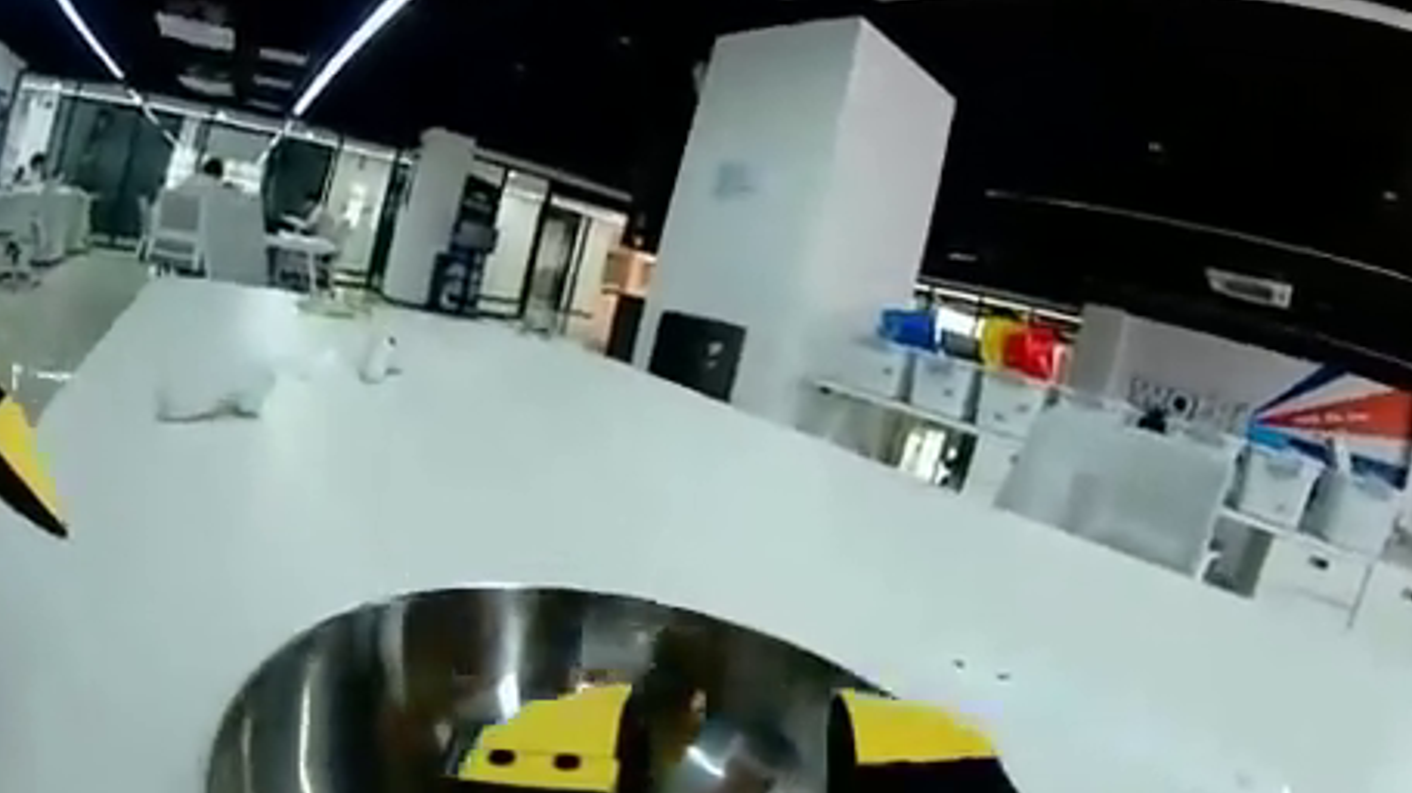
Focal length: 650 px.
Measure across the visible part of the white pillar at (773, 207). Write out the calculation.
True size ≈ 137.1 cm
Opposite edges: (679, 182), (921, 247)
Size in pixels = √((921 − 679)² + (247 − 182)²) = 251 px
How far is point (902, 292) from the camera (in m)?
3.45
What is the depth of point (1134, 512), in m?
1.15
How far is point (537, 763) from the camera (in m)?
0.07
